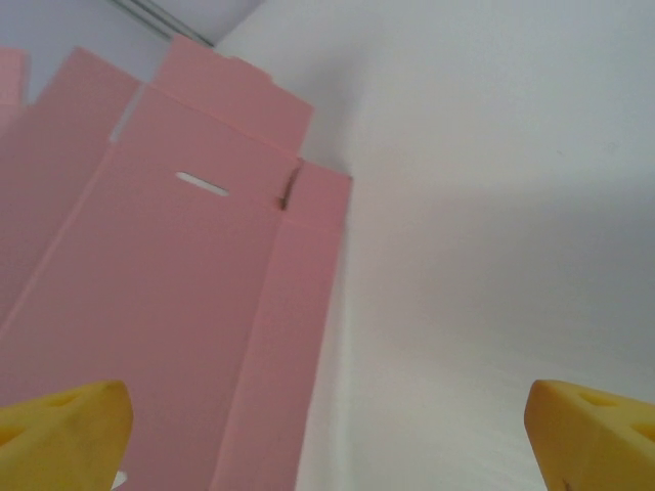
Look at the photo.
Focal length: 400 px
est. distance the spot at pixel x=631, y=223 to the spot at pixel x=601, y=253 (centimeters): 1.3
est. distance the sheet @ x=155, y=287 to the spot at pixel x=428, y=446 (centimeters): 14.4
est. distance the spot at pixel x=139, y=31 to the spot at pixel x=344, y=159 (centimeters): 65.9
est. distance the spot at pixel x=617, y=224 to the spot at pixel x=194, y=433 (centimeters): 19.2
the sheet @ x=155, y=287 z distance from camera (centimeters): 19.5
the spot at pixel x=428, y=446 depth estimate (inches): 6.4
